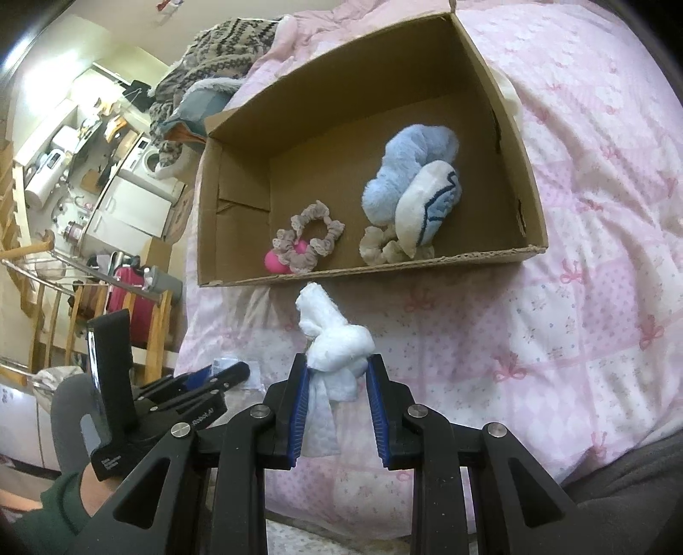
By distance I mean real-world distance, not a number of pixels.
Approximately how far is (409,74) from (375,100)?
0.168 ft

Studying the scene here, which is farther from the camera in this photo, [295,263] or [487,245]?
[295,263]

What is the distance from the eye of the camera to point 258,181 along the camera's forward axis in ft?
1.003

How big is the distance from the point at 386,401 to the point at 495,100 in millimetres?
165

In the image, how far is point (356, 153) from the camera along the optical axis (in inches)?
9.87

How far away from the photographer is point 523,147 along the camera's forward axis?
0.292ft

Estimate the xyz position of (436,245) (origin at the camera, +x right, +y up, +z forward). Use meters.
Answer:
(0.081, 0.042, 0.206)

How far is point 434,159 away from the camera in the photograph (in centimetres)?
15.5

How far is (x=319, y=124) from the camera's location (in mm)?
254

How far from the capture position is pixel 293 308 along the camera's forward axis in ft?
0.908

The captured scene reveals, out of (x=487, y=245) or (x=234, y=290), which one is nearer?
(x=487, y=245)

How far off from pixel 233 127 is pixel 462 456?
1.086 feet

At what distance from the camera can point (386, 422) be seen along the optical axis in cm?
7.5

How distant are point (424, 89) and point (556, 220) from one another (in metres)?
0.171

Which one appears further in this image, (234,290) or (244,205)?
(234,290)

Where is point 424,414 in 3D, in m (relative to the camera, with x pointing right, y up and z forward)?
(0.027, -0.037, 0.074)

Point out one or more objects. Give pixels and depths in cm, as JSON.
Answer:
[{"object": "white cloth", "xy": [335, 342], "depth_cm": 11.1}, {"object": "blue plush", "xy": [410, 171], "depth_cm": 14.8}]

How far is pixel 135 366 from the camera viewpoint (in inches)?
50.09
